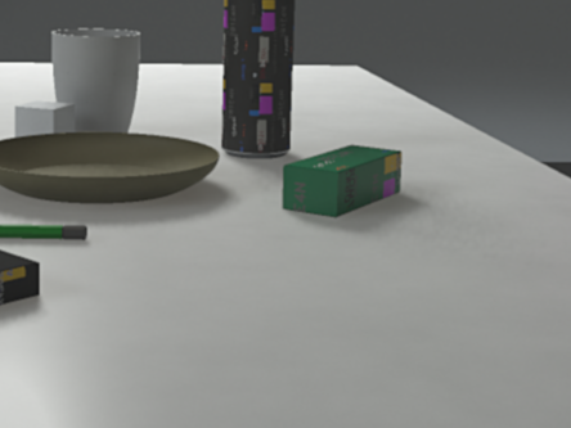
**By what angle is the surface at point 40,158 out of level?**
about 33 degrees

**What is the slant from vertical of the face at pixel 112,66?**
about 2 degrees

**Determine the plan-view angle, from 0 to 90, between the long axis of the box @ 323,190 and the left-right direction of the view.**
about 60 degrees

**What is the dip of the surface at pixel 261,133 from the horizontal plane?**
about 90 degrees

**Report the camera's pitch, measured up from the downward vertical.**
about 77 degrees

